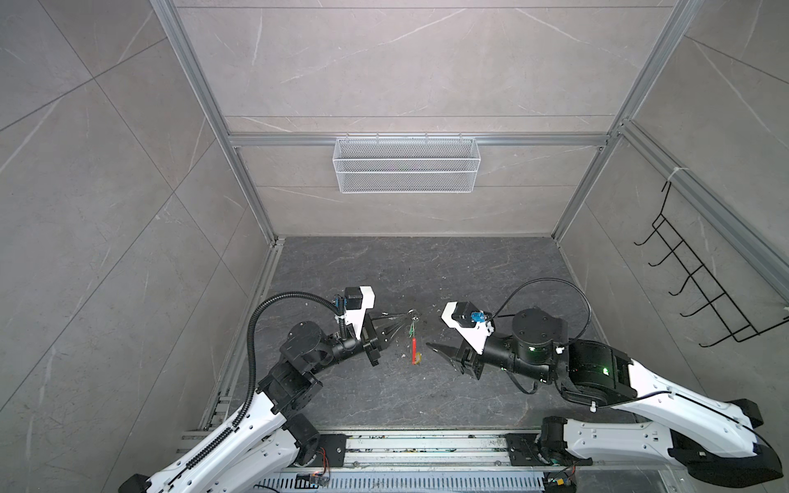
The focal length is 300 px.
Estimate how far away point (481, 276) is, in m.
1.105
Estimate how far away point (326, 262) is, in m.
1.150
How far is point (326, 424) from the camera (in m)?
0.794
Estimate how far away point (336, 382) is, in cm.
86.1
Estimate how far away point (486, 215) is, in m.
1.183
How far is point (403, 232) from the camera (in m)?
1.254
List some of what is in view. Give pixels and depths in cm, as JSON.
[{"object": "aluminium base rail", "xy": [365, 449], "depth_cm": 76.5}, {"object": "black wire hook rack", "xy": [681, 252], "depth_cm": 73.4}]
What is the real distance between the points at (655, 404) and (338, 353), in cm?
47.2
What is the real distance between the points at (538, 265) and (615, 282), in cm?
24.9
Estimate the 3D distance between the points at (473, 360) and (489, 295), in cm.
62.2
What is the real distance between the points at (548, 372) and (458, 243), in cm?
81.9
